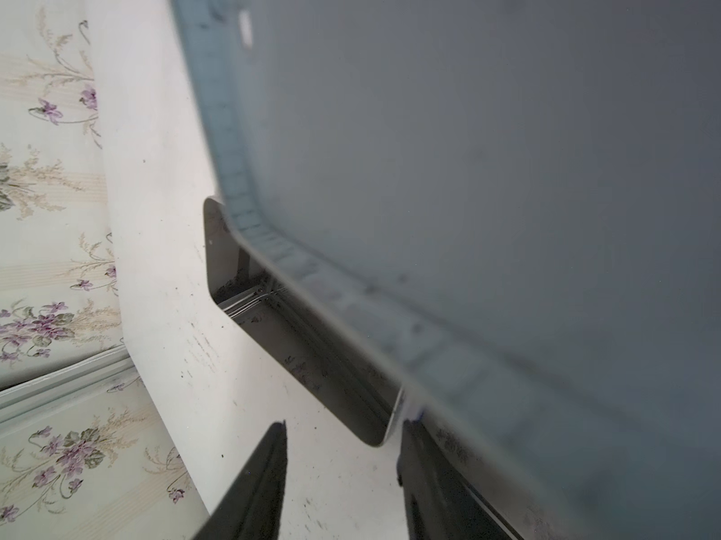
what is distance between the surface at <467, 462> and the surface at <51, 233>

522 mm

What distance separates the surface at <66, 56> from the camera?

289 mm

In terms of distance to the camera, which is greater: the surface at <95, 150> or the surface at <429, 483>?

the surface at <95, 150>

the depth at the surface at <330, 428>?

168 mm

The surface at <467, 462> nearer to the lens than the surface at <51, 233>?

yes

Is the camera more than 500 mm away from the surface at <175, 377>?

no

